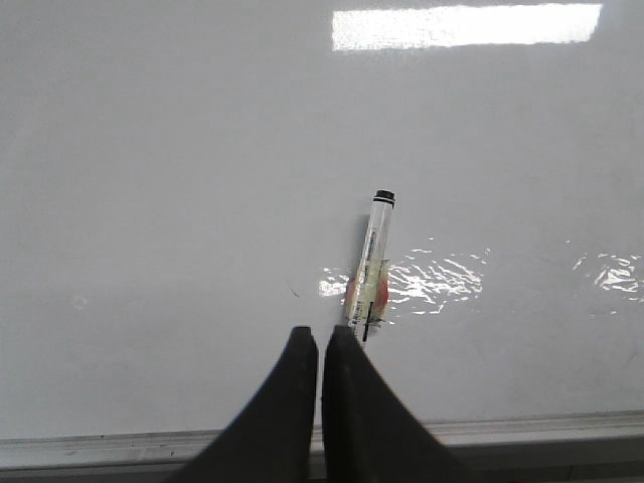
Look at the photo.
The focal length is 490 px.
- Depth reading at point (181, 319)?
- That's 354 mm.
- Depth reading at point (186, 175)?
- That's 374 mm.
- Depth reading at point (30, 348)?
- That's 343 mm.
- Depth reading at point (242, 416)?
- That's 77 mm.
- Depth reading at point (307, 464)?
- That's 68 mm.
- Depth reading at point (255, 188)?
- That's 375 mm.
